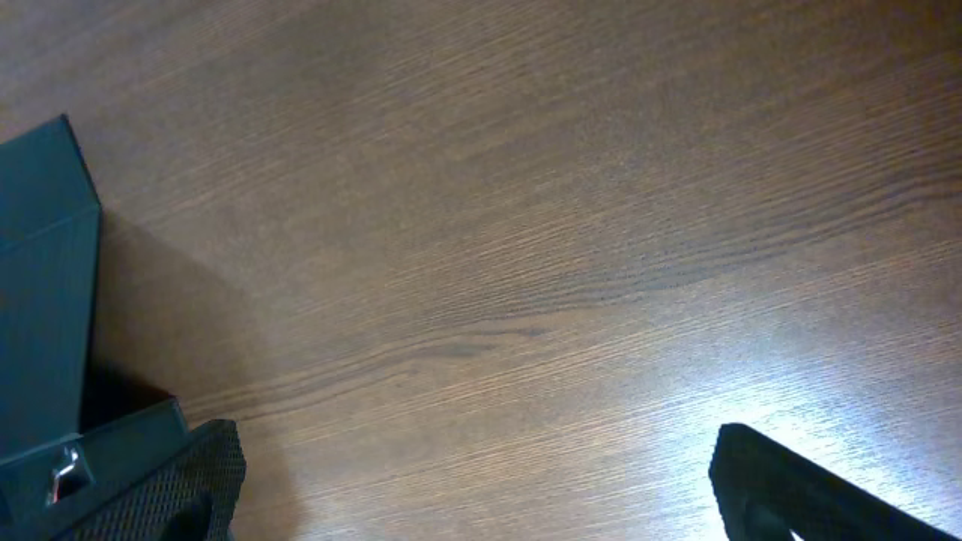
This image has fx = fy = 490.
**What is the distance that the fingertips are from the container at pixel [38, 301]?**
43.5 cm.

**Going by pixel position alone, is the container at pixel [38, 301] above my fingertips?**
Yes.

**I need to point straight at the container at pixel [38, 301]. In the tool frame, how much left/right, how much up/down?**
Left by 33.8 cm and down by 10.5 cm.

